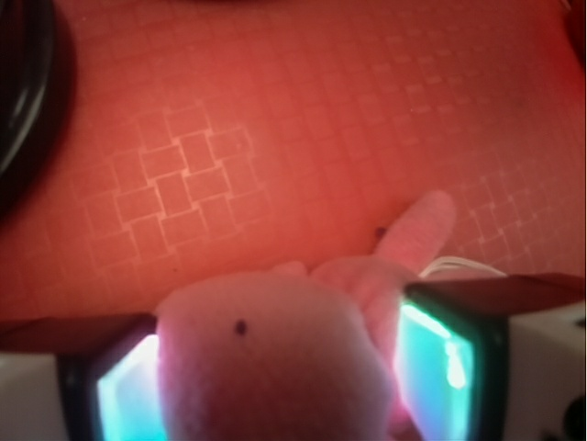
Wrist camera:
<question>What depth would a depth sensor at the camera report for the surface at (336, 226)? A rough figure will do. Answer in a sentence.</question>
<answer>Its depth is about 0.07 metres.</answer>
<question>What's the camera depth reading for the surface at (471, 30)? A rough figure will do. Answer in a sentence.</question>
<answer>I'd estimate 0.08 metres.</answer>
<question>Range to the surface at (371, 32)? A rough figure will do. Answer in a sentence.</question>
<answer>It's roughly 0.08 metres from the lens.</answer>
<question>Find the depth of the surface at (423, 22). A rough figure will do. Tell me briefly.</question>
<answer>Somewhere near 0.08 metres.</answer>
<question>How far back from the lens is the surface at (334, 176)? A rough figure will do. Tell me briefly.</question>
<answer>0.07 metres from the camera.</answer>
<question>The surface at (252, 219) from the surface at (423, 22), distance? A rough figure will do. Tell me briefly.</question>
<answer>0.07 metres or so.</answer>
